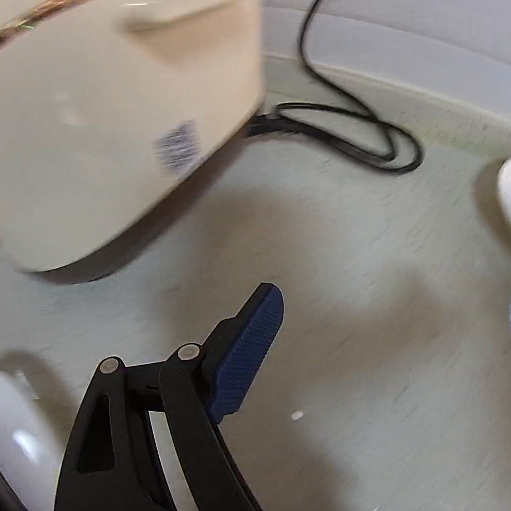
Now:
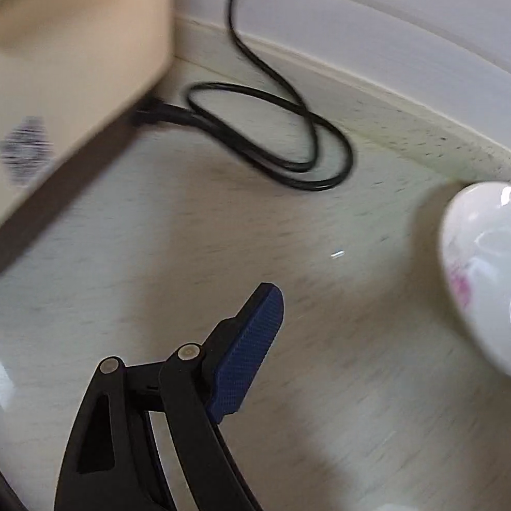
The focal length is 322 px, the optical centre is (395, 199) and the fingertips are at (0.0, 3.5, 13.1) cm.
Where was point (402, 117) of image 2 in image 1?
[449, 115]
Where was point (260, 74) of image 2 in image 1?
[332, 94]
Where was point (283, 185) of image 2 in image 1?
[375, 172]
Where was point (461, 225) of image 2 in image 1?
[510, 187]
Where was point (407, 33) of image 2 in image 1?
[444, 51]
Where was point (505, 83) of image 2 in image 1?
out of view
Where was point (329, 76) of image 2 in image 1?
[386, 89]
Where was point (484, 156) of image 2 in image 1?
out of view
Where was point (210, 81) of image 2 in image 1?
[293, 102]
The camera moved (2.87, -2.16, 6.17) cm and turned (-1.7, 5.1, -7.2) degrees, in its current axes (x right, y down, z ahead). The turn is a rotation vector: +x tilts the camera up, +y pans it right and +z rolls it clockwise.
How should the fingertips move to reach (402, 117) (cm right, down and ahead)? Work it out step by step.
In image 1: (449, 115)
Lens distortion: too large to triangulate
Depth ≈ 21.1 cm
Right of the camera = (x - centre x) × depth / focal length = (402 - 395) × 21.1 / 322 = 0.5 cm
Down from the camera = (y - centre y) × depth / focal length = (117 - 199) × 21.1 / 322 = -5.4 cm
From the fingertips = (right, down, depth) - fingertips = (0.5, -5.4, 21.1) - (0.0, 3.5, 13.1) = (0.5, -8.9, 8.0) cm
Between the fingers? no
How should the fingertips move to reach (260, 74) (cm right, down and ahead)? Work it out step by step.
In image 1: (332, 94)
Lens distortion: too large to triangulate
Depth ≈ 20.6 cm
Right of the camera ≈ -9.8 cm
Down from the camera ≈ -9.0 cm
From the fingertips = (right, down, depth) - fingertips = (-9.8, -9.0, 20.6) - (0.0, 3.5, 13.1) = (-9.8, -12.5, 7.5) cm
Between the fingers? no
